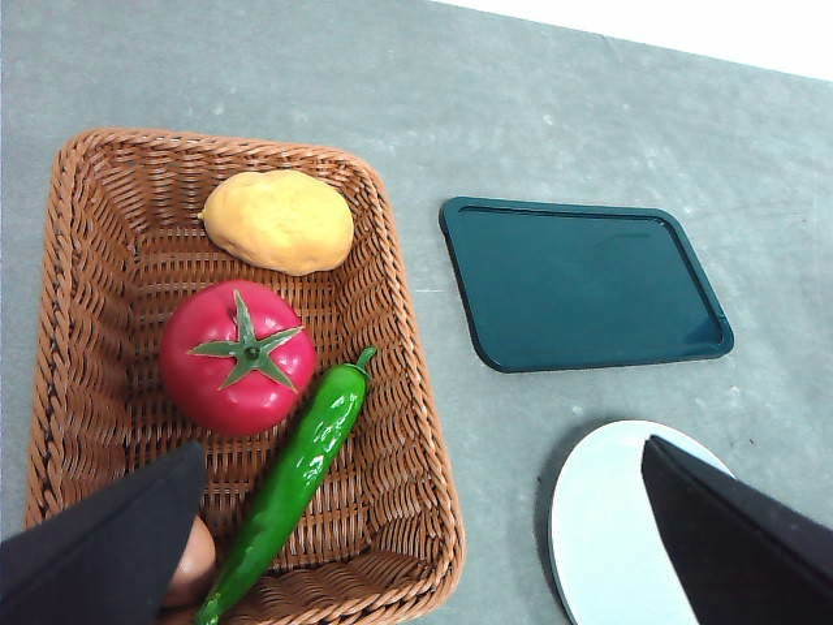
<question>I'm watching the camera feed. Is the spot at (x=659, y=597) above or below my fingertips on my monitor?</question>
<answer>below</answer>
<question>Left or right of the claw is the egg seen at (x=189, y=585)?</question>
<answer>left</answer>
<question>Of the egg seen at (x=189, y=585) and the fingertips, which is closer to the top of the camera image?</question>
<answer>the fingertips</answer>
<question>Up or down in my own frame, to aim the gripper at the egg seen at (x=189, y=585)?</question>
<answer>down</answer>
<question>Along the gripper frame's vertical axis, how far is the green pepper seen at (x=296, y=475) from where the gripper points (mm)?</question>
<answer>down by 123 mm</answer>
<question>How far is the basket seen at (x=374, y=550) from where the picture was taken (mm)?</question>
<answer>338 mm</answer>
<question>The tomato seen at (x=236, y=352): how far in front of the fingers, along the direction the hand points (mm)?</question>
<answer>163 mm</answer>
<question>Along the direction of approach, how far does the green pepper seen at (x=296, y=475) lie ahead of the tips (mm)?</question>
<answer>163 mm</answer>
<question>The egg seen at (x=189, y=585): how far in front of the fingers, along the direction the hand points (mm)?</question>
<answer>105 mm</answer>
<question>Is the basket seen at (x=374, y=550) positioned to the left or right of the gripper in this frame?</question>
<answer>left</answer>
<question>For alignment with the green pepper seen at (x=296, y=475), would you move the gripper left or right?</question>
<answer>left</answer>
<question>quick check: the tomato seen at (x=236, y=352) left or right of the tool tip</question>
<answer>left</answer>
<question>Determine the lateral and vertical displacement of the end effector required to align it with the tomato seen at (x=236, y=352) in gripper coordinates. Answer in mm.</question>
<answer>left by 95 mm, down by 50 mm</answer>
